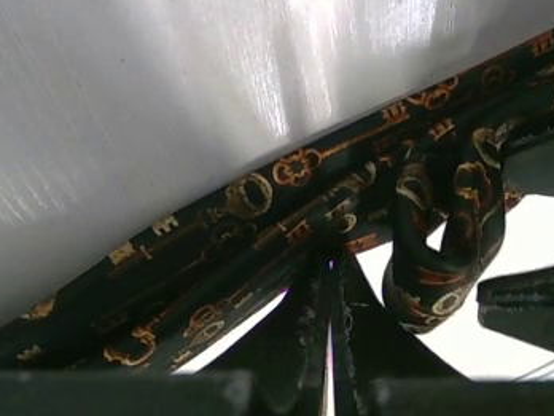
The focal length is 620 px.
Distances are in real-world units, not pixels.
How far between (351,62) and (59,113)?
1.84 inches

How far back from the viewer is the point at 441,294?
12.1cm

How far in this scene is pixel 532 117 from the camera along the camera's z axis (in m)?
0.119

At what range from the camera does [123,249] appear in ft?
0.384

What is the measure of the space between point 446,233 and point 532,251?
8.5 centimetres

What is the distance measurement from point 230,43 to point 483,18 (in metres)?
0.047

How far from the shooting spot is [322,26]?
95 millimetres

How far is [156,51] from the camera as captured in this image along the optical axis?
0.289 ft

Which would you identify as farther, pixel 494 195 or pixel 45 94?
pixel 494 195

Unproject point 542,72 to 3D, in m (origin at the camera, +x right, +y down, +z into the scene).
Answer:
(0.055, -0.028, 0.120)

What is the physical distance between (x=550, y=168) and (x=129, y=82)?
0.256 ft

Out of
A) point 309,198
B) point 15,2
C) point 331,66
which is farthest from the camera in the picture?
point 309,198

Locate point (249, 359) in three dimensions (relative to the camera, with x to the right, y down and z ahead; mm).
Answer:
(-3, 20, 85)

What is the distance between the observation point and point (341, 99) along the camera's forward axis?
0.110 meters

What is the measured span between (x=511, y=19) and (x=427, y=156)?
3.2cm

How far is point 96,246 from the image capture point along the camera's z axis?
0.115m

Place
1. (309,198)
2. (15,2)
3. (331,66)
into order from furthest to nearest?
(309,198)
(331,66)
(15,2)

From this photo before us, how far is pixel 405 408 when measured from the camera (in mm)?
32

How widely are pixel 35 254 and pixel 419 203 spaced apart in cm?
7.3

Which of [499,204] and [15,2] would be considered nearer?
[15,2]

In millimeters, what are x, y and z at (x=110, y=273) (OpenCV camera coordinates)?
(-30, 12, 117)

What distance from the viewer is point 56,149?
9.4 centimetres

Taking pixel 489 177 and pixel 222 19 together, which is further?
pixel 489 177
